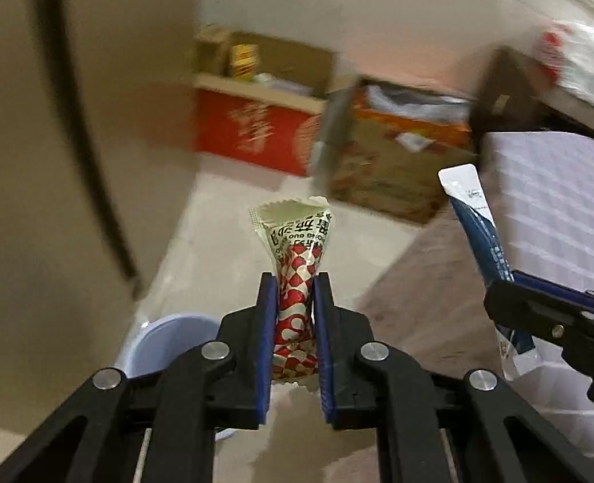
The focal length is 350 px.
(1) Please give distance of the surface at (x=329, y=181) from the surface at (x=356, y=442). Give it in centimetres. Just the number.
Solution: 87.3
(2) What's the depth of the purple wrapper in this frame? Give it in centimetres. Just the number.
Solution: Not in frame
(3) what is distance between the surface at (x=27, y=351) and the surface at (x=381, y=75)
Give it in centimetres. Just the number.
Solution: 124.0
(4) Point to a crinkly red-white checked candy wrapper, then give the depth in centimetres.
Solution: (x=294, y=266), 12.0 cm
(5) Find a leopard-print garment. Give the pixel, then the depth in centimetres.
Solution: Not in frame
